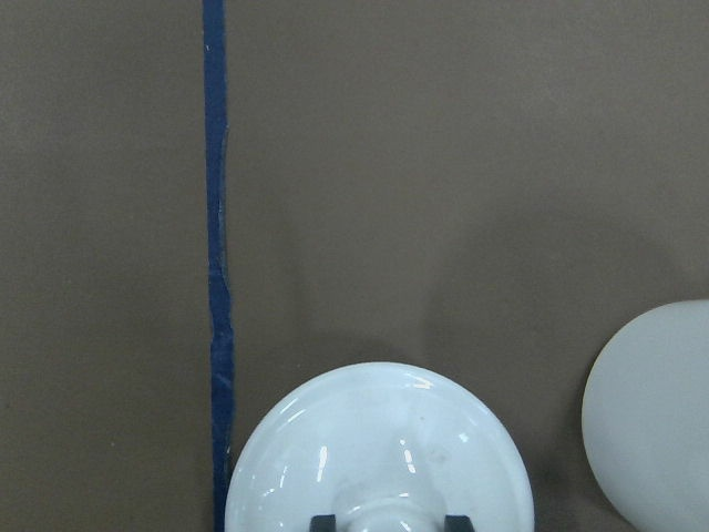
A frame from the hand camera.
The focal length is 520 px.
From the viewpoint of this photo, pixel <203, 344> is 20.8 cm away.
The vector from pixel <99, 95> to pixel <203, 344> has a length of 11.4 cm.
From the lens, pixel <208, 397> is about 20.6 cm away.
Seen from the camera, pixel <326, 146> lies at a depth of 21.7 cm.
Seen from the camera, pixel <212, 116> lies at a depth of 21.8 cm.
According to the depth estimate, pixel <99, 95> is 21.8 cm from the camera.
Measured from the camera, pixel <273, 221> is 21.4 cm away.
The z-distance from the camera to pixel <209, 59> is 22.1 cm.
